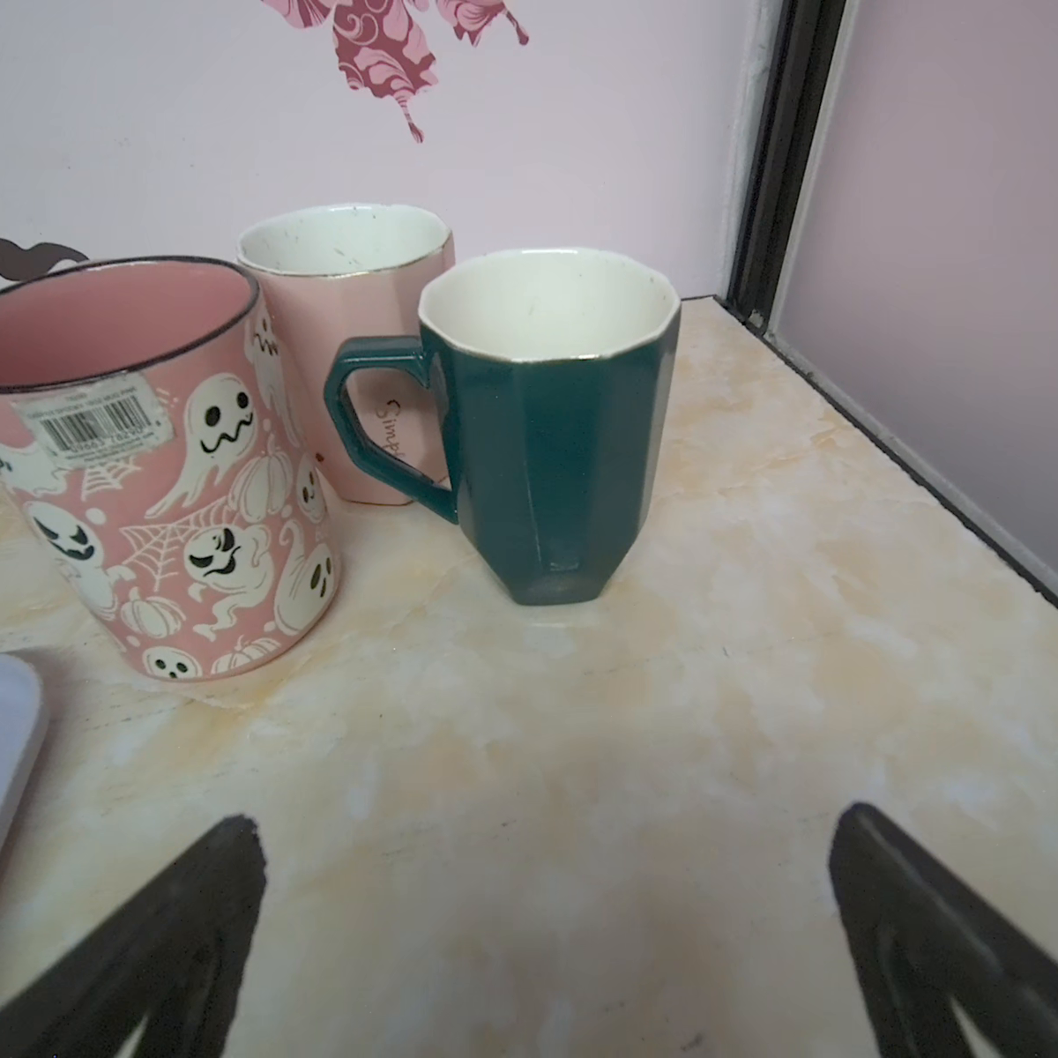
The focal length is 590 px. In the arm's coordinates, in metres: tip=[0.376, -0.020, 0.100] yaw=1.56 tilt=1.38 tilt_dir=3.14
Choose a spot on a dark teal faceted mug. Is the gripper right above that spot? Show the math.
Dark teal faceted mug: pixel (548, 387)
Going straight down, the gripper lands at: (559, 1027)
Offset right in the image ≈ -0.001 m
Offset up in the image ≈ 0.117 m
Image right, in the arm's axes = (cos(yaw), sin(yaw)) = (cos(1.56), sin(1.56)) = (0.011, 1.000)
Image up, in the arm's axes = (-sin(yaw), cos(yaw)) = (-1.000, 0.011)
Move = offset right × image right + offset up × image up = -0.001 × (0.011, 1.000) + 0.117 × (-1.000, 0.011) = (-0.117, 0.000) m
Goal = tip + move = (0.376, -0.020) + (-0.117, 0.000) = (0.259, -0.020) m
Distance to move = √((-0.117)² + 0.000²) = 0.117 m
Lined up (within 0.02 m)? 0.117 ≥ 0.02, so no
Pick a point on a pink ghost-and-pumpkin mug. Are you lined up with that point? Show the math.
Pink ghost-and-pumpkin mug: pixel (102, 376)
Going straight down, the gripper lands at: (559, 1027)
Offset right in the image ≈ -0.115 m
Offset up in the image ≈ 0.093 m
Image right, in the arm's axes = (cos(yaw), sin(yaw)) = (cos(1.56), sin(1.56)) = (0.011, 1.000)
Image up, in the arm's axes = (-sin(yaw), cos(yaw)) = (-1.000, 0.011)
Move = offset right × image right + offset up × image up = -0.115 × (0.011, 1.000) + 0.093 × (-1.000, 0.011) = (-0.094, -0.114) m
Goal = tip + move = (0.376, -0.020) + (-0.094, -0.114) = (0.282, -0.134) m
Distance to move = √((-0.094)² + (-0.114)²) = 0.148 m
Lined up (within 0.02 m)? 0.148 ≥ 0.02, so no
